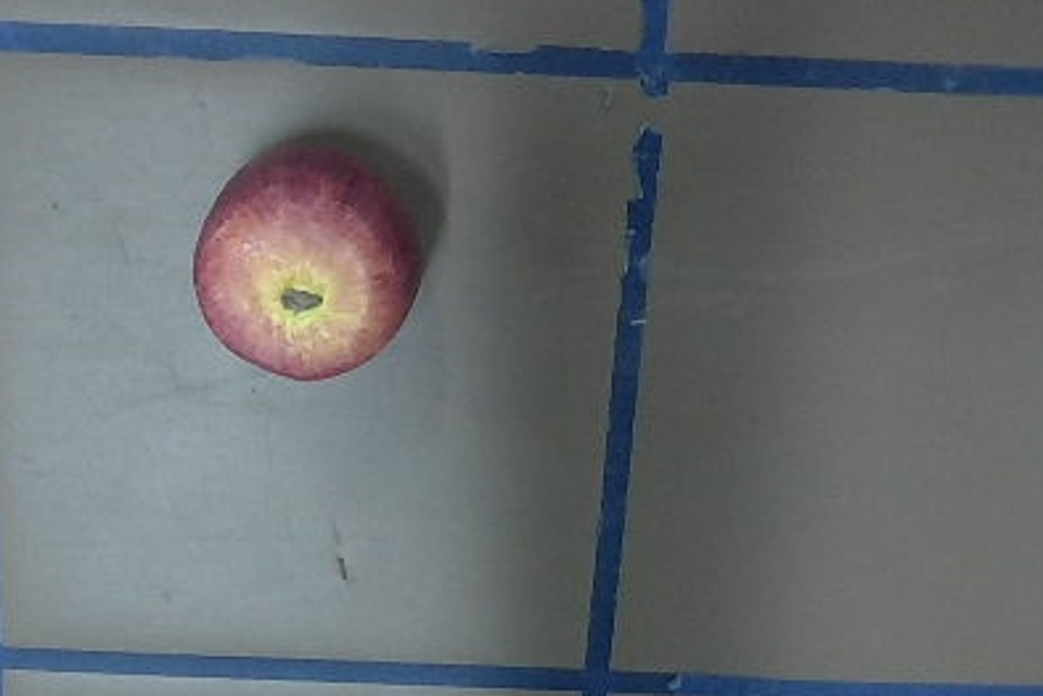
the red apple real width:
7 cm
